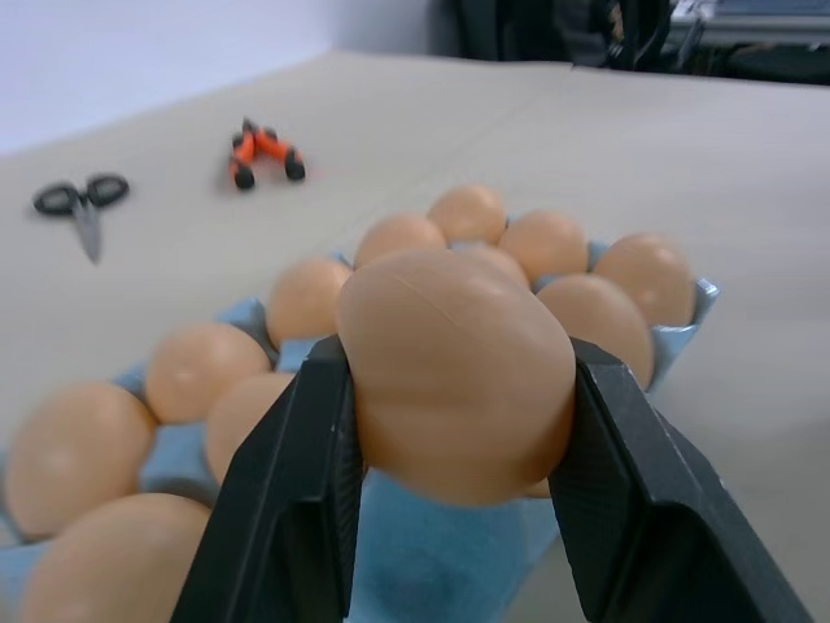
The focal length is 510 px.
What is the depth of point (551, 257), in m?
0.216
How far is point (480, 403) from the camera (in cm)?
7.2
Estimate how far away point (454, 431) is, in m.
0.073
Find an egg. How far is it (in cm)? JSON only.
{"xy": [462, 364], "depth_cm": 7.3}
